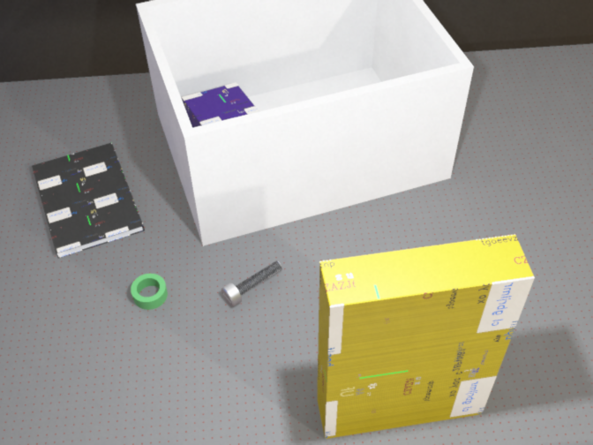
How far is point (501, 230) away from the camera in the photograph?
1.151 meters

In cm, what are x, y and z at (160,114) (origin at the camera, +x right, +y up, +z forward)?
(-22.4, 17.7, 127.3)

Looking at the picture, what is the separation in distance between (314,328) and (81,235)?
1.224 ft

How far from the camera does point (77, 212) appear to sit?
1.166m

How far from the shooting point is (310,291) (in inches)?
42.69

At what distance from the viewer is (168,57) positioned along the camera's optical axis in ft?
4.017

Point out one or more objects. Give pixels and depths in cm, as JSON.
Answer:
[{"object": "bolt", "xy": [247, 284], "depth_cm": 106.7}, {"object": "box", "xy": [416, 333], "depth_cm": 78.5}, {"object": "book", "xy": [86, 199], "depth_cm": 118.2}]

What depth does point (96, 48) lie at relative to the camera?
4.897 ft

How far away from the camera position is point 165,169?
1.238 metres

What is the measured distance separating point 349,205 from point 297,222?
84 mm

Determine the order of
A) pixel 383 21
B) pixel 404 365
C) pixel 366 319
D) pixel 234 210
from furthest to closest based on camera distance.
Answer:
1. pixel 383 21
2. pixel 234 210
3. pixel 404 365
4. pixel 366 319

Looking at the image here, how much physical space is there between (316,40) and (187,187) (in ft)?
1.181

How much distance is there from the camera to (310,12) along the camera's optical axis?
1252 mm

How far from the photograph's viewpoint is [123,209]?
1.169m

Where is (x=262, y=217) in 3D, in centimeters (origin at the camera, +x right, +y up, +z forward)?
(-5.0, 0.7, 113.6)

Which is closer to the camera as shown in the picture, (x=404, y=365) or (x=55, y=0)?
(x=404, y=365)

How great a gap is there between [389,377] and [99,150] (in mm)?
646

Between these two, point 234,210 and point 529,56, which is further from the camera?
point 529,56
